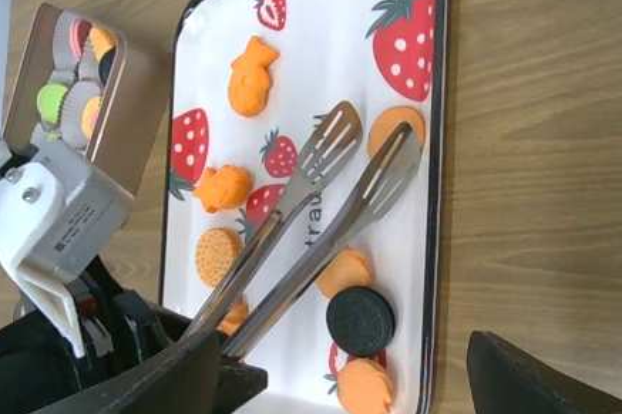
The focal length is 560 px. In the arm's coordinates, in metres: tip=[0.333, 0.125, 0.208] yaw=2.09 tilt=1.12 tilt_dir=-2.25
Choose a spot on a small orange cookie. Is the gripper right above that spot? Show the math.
Small orange cookie: at (218, 246)
Going straight down, the gripper lands at: (554, 320)
Offset right in the image ~ -0.255 m
Offset up in the image ~ 0.060 m
Image right, in the arm's axes = (cos(yaw), sin(yaw)) = (cos(2.09), sin(2.09)) = (-0.496, 0.868)
Image up, in the arm's axes = (-sin(yaw), cos(yaw)) = (-0.868, -0.496)
Move = offset right * image right + offset up * image up = -0.255 * (-0.496, 0.868) + 0.060 * (-0.868, -0.496) = (0.074, -0.251) m
New position = tip + move = (0.333, 0.125) + (0.074, -0.251) = (0.407, -0.126) m
Length of the move = sqrt(0.074**2 + (-0.251)**2) = 0.262 m
Lined up (within 0.02 m)? 0.262 >= 0.02, so no
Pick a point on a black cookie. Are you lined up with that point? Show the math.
Black cookie: at (360, 315)
Going straight down, the gripper lands at: (554, 320)
Offset right in the image ~ -0.112 m
Offset up in the image ~ 0.004 m
Image right, in the arm's axes = (cos(yaw), sin(yaw)) = (cos(2.09), sin(2.09)) = (-0.496, 0.868)
Image up, in the arm's axes = (-sin(yaw), cos(yaw)) = (-0.868, -0.496)
Move = offset right * image right + offset up * image up = -0.112 * (-0.496, 0.868) + 0.004 * (-0.868, -0.496) = (0.052, -0.099) m
New position = tip + move = (0.333, 0.125) + (0.052, -0.099) = (0.385, 0.026) m
Length of the move = sqrt(0.052**2 + (-0.099)**2) = 0.112 m
Lined up (within 0.02 m)? 0.112 >= 0.02, so no
